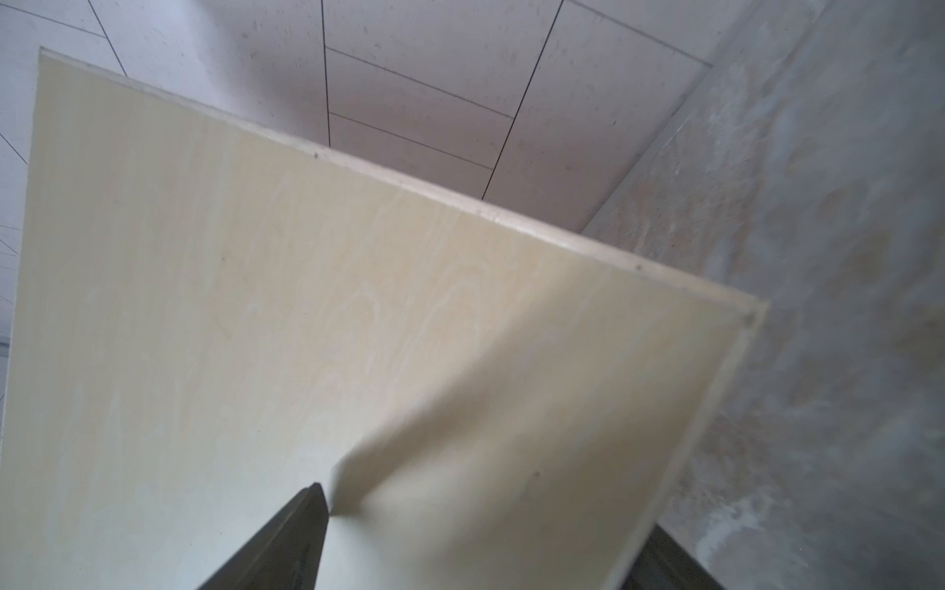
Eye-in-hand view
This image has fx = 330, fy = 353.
I want to know how far the board at pixel (283, 318) is from the camera. In m, please. Roughly is fine. -> around 0.09 meters
Does the board at pixel (283, 318) appear on the left or right relative to the tool tip? -> left
Figure out if the end effector must move up or down in its own image frame to point at the board at pixel (283, 318). -> up
